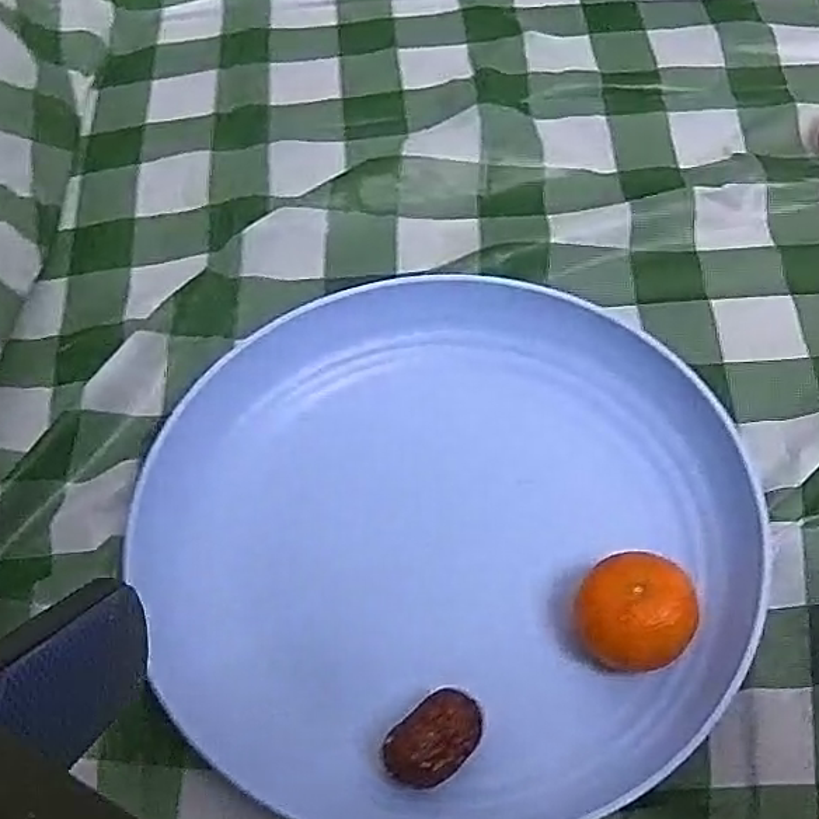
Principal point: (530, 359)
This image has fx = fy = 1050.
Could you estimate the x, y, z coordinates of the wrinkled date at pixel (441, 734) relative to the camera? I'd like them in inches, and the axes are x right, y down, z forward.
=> (-0.6, 4.3, 10.8)
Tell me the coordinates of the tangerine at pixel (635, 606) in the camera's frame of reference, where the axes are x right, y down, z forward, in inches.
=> (1.6, 3.0, 11.5)
